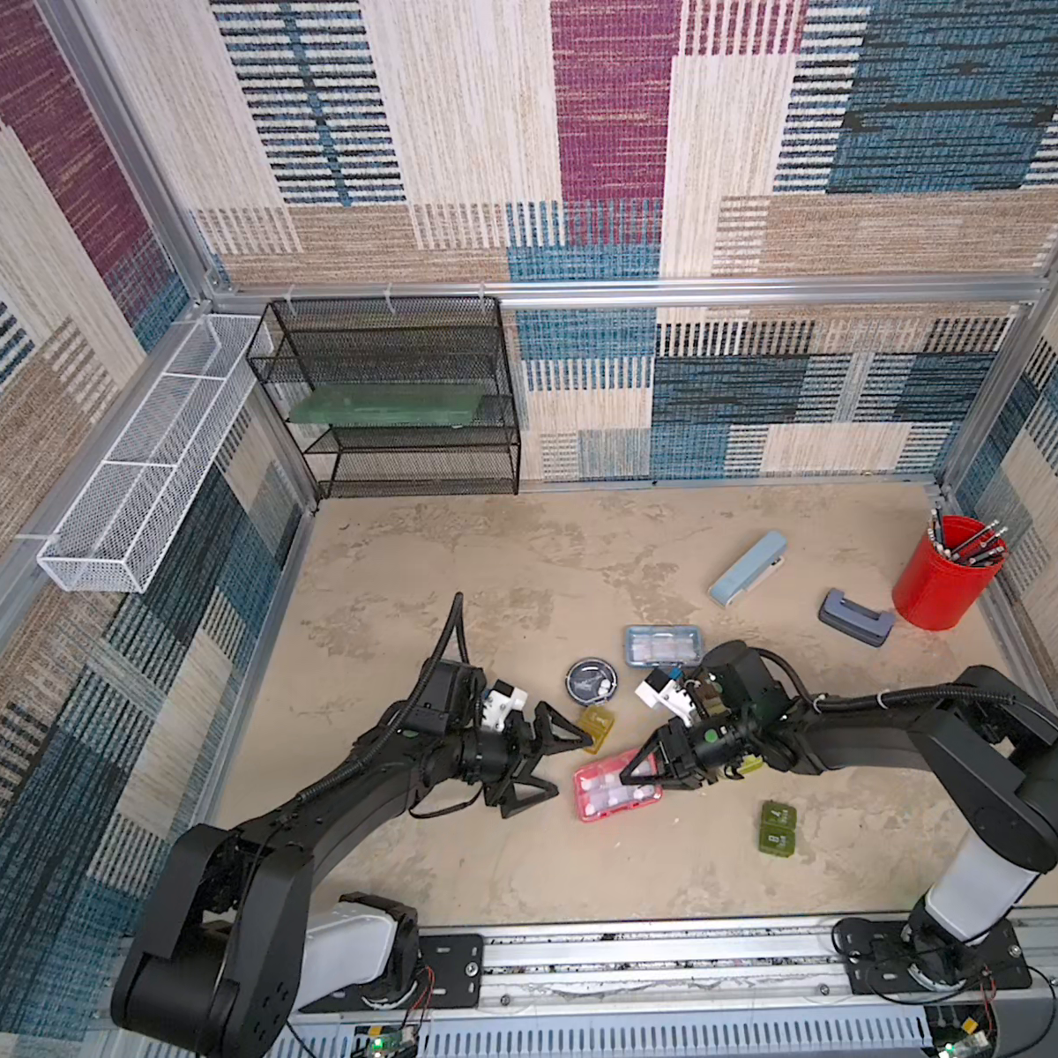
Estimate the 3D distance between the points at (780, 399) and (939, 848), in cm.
71.6
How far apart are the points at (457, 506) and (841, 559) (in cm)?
67.8
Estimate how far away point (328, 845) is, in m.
0.499
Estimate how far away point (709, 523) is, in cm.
118.4
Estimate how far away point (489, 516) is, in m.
1.189
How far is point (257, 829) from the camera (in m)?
0.475
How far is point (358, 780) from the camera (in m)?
0.565
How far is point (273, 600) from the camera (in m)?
1.140
